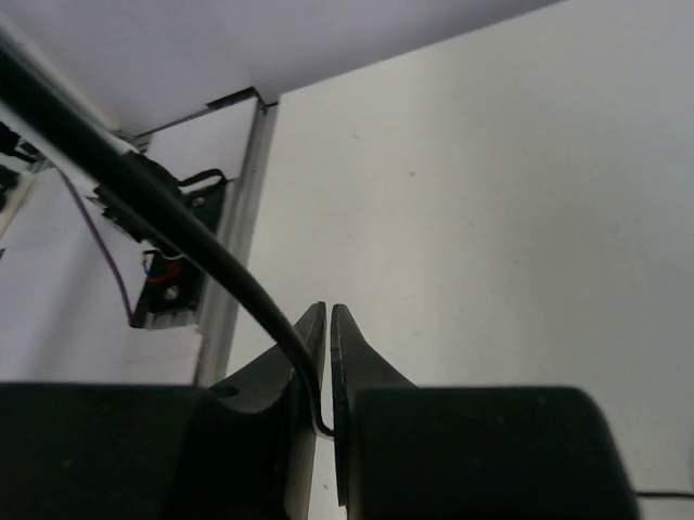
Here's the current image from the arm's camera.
Operator: closer to camera: the surface at 570,277 or the surface at 466,207?
Robot: the surface at 570,277
Operator: Taking depth into account, what's the distance between the surface at 643,63 and the surface at 570,277? Give it in mm. No need to be exact. Spell it out.
Robot: two hundred eighty-two millimetres
Operator: From the camera's point of view, is the surface at 320,99 or the surface at 422,313 farther away?
Robot: the surface at 320,99
Operator: Tell me if the surface at 103,285 is beyond 400 millimetres from the camera.
Robot: yes
Operator: Which is further off, the surface at 643,63 or the surface at 325,114?
Robot: the surface at 325,114
Operator: What's the distance between the surface at 422,313 and the surface at 466,207? Give it in mm. No need to be exact. Spell it out.
Robot: one hundred twenty-seven millimetres
